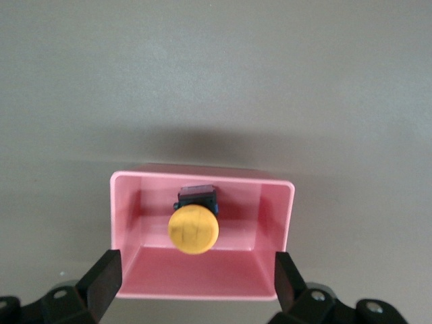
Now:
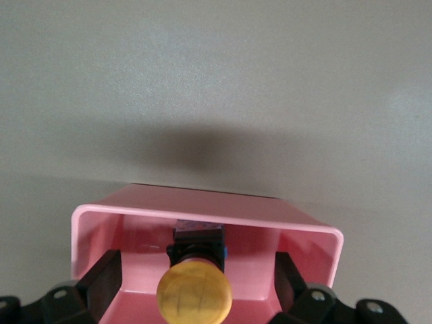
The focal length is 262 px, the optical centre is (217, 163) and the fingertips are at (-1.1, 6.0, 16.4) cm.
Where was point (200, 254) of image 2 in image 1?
[196, 203]
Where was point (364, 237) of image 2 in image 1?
[326, 198]
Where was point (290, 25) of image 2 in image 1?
[258, 37]
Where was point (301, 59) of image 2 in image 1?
[267, 62]
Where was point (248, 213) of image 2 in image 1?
[228, 175]
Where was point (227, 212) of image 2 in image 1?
[213, 175]
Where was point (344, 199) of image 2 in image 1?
[308, 168]
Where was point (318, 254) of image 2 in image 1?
[279, 203]
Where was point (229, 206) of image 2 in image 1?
[215, 173]
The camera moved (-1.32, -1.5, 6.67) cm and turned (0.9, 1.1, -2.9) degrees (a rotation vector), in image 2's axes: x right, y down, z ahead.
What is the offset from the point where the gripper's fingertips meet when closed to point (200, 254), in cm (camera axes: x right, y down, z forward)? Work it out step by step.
In image 1: (196, 203)
Lens distortion: small
With the camera's turn undone = (196, 203) rotated by (-0.9, -1.1, 2.9) degrees = (189, 206)
Disparity in y = 206 - 254 = -48 px
Pixels from centre = 206 - 163 = 43 px
Depth = (focal length × move down - pixels from centre × move ahead) / disparity = (262 × (-1.5) - 43 × 6.67) / (-48) = (-393 - 286.81) / (-48) = -679.81 / (-48) = 14.2 cm
Right of the camera = (x - centre x) × depth / focal length = (200 - 217) × 14.2 / 262 = -0.9 cm
Down from the camera = (y - centre y) × depth / focal length = (254 - 163) × 14.2 / 262 = 4.9 cm
From the fingertips = (right, down, depth) - fingertips = (-0.9, 4.9, 14.2) - (-1.1, 6.0, 16.4) = (0.2, -1.1, -2.2) cm
Between the fingers? maybe
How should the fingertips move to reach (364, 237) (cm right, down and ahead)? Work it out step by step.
In image 1: (326, 198)
Lens distortion: small
With the camera's turn undone = (326, 198) rotated by (-0.9, -1.1, 2.9) degrees = (318, 207)
Disparity in x = 318 - 364 = -46 px
Pixels from centre = 318 - 217 = 101 px
Depth = (focal length × move right - pixels from centre × move ahead) / disparity = (262 × (-1.32) - 101 × 6.67) / (-46) = (-345.84 - 673.67) / (-46) = -1019.51 / (-46) = 22.2 cm
Right of the camera = (x - centre x) × depth / focal length = (364 - 217) × 22.2 / 262 = 12.5 cm
Down from the camera = (y - centre y) × depth / focal length = (237 - 163) × 22.2 / 262 = 6.3 cm
From the fingertips = (right, down, depth) - fingertips = (12.5, 6.3, 22.2) - (-1.1, 6.0, 16.4) = (13.6, 0.3, 5.8) cm
Between the fingers? no
